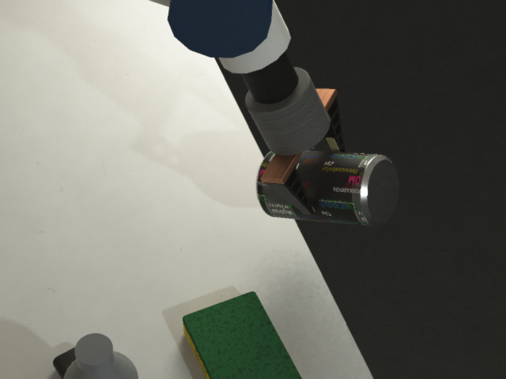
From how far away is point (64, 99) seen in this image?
53.97 inches

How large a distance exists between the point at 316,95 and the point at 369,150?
148.3 cm

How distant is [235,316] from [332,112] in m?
0.209

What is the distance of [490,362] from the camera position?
2.213 metres

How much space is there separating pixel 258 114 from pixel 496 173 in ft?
4.981

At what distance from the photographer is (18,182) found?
1.292 meters

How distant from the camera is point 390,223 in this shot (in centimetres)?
242.5

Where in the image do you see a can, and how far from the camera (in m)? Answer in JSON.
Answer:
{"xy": [337, 189], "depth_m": 1.112}

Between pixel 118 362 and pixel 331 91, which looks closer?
pixel 118 362

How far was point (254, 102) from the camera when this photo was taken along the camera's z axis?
1.081 metres

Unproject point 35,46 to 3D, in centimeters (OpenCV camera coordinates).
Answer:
(-25.1, -16.5, 142.8)

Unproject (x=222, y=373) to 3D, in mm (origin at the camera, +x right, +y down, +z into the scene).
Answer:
(-27, 164, 1106)

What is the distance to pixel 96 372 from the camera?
968 millimetres

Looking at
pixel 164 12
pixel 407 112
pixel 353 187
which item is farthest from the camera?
pixel 407 112

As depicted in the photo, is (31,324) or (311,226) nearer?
(31,324)

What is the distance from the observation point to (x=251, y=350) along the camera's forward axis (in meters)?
1.121

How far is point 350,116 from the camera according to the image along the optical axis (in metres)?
2.618

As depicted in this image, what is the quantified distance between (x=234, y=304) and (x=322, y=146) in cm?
143.2
